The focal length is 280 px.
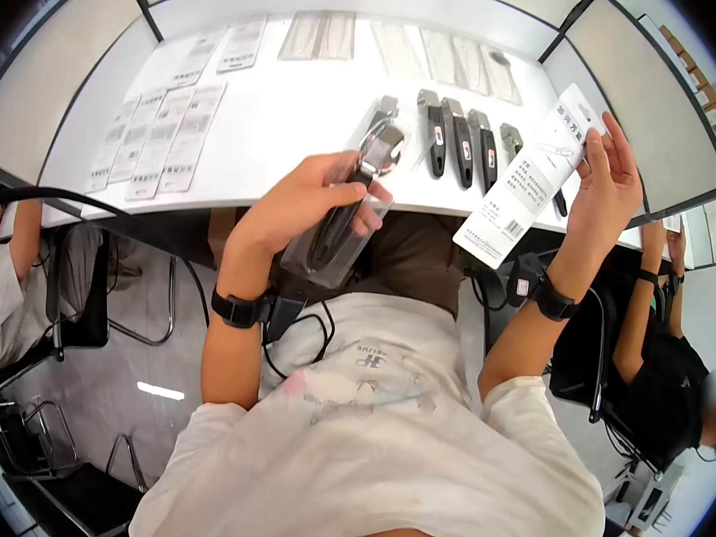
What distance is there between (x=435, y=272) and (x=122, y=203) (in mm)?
562

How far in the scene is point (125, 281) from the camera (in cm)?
88.6

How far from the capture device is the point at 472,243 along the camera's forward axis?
260 millimetres

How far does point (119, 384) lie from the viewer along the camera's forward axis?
886 mm

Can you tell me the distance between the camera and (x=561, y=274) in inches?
9.71

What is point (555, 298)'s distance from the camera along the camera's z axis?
10.02 inches

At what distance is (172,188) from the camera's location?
0.327 metres

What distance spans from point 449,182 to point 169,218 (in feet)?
4.117

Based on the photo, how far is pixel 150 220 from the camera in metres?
1.056

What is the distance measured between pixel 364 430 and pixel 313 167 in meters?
0.267

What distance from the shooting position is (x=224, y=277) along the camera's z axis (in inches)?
9.91

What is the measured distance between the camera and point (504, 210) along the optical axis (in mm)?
242

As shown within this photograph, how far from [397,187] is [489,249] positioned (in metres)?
0.156

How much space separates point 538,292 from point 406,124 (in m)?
0.296

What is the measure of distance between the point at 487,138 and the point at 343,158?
0.251m

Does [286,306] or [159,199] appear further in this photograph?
[159,199]

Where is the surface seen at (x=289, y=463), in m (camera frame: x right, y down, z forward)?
(-0.064, 0.183, 0.206)

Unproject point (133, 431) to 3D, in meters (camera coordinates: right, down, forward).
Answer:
(-1.081, 0.770, 0.806)

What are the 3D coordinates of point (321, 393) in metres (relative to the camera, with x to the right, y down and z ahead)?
(-0.049, 0.171, 0.348)
